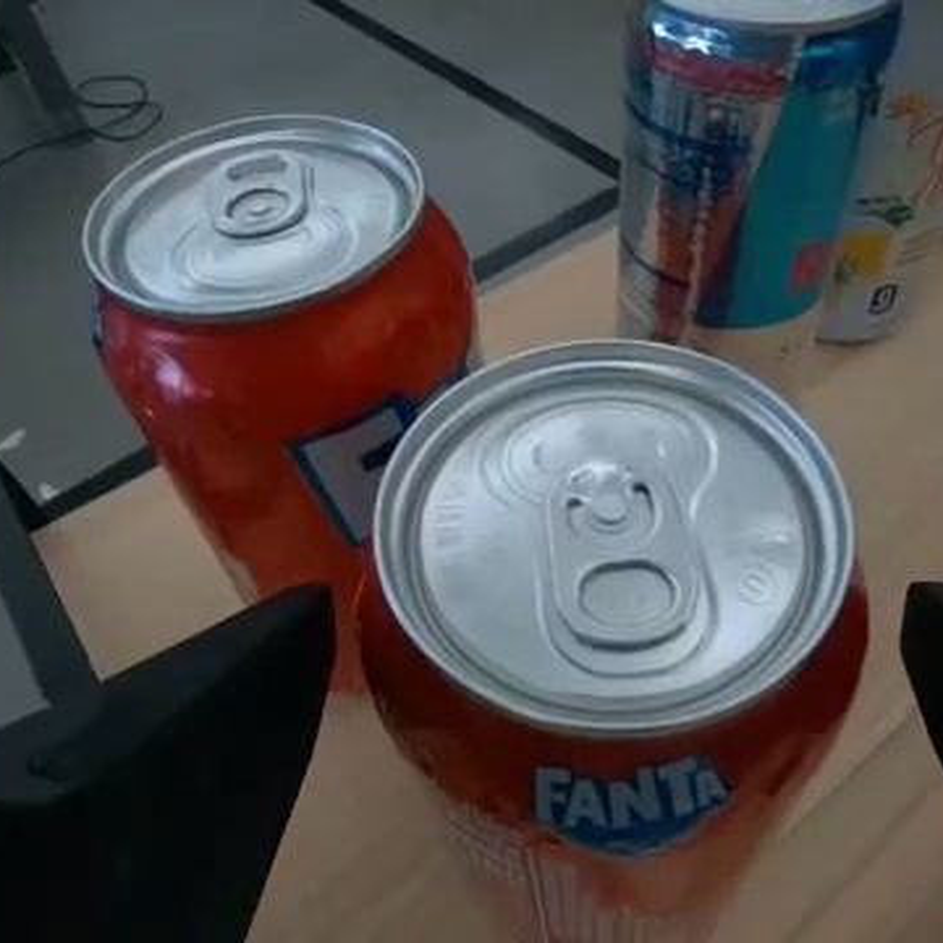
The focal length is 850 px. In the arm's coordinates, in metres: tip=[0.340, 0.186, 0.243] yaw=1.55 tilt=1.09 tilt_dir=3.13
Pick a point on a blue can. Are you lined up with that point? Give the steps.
Blue can: at (763, 158)
Where the gripper would land if lowered vertically: (634, 628)
Offset right in the image ≈ 0.029 m
Offset up in the image ≈ 0.095 m
Image right, in the arm's axes = (cos(yaw), sin(yaw)) = (cos(1.55), sin(1.55)) = (0.021, 1.000)
Image up, in the arm's axes = (-sin(yaw), cos(yaw)) = (-1.000, 0.021)
Move = offset right * image right + offset up * image up = 0.029 * (0.021, 1.000) + 0.095 * (-1.000, 0.021) = (-0.094, 0.031) m
New position = tip + move = (0.340, 0.186) + (-0.094, 0.031) = (0.246, 0.217) m
Length of the move = sqrt((-0.094)^2 + 0.031^2) = 0.099 m
Lined up (within 0.02 m)? 0.099 >= 0.02, so no
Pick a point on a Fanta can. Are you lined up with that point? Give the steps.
Fanta can: at (611, 603)
Where the gripper would land if lowered vertically: (634, 628)
Offset right in the image ≈ -0.005 m
Offset up in the image ≈ -0.009 m, after correcting for the viewing angle (in raw pixels, the point is above the landing spot)
Image right, in the arm's axes = (cos(yaw), sin(yaw)) = (cos(1.55), sin(1.55)) = (0.021, 1.000)
Image up, in the arm's axes = (-sin(yaw), cos(yaw)) = (-1.000, 0.021)
Move = offset right * image right + offset up * image up = -0.005 * (0.021, 1.000) + (-0.009) * (-1.000, 0.021) = (0.009, -0.005) m
New position = tip + move = (0.340, 0.186) + (0.009, -0.005) = (0.349, 0.181) m
Length of the move = sqrt(0.009^2 + (-0.005)^2) = 0.010 m
Lined up (within 0.02 m)? 0.010 < 0.02, so yes
